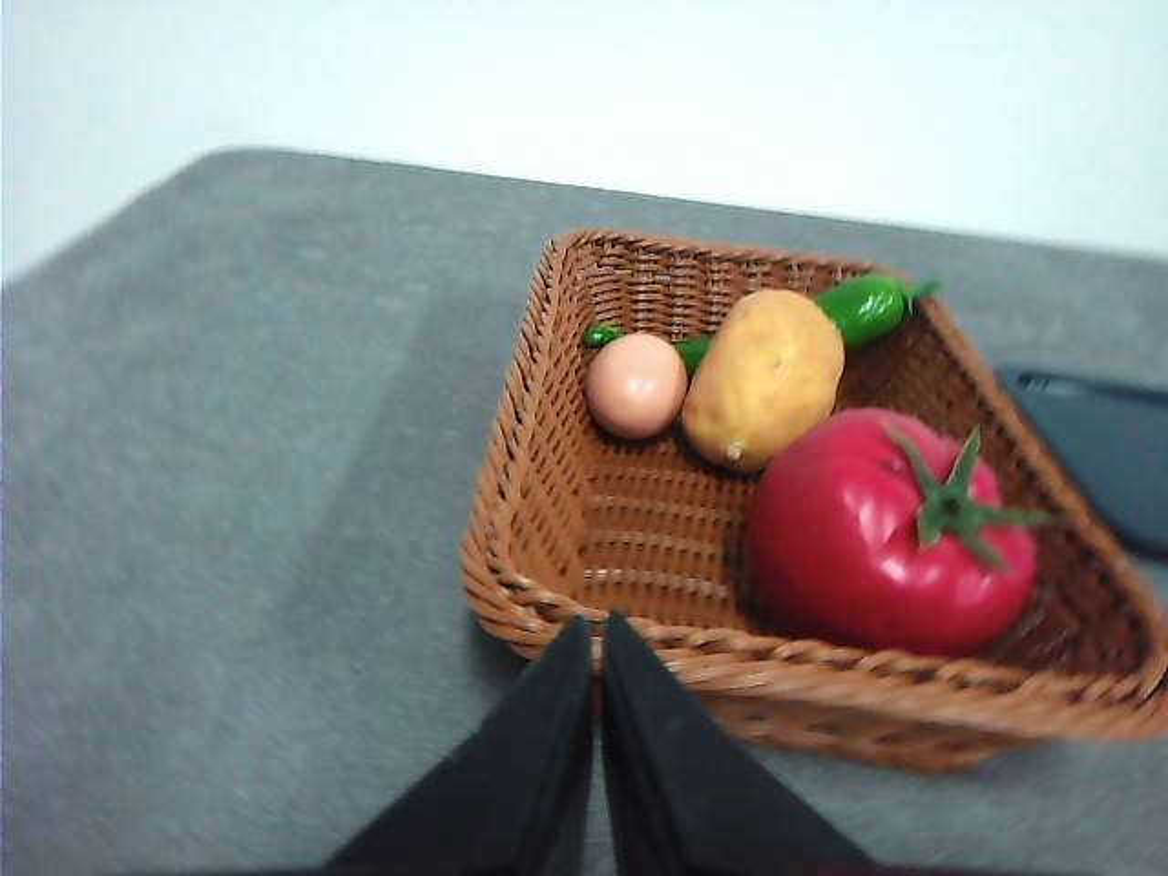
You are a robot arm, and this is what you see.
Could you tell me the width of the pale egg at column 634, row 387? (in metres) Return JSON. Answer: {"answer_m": 0.044}
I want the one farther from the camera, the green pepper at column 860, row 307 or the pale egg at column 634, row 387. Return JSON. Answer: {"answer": "green pepper"}
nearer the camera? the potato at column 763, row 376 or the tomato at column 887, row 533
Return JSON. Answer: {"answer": "tomato"}
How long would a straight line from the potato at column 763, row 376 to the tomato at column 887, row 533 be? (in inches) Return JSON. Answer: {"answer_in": 4.0}
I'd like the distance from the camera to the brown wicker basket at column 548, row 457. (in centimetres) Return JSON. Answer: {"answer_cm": 28.6}
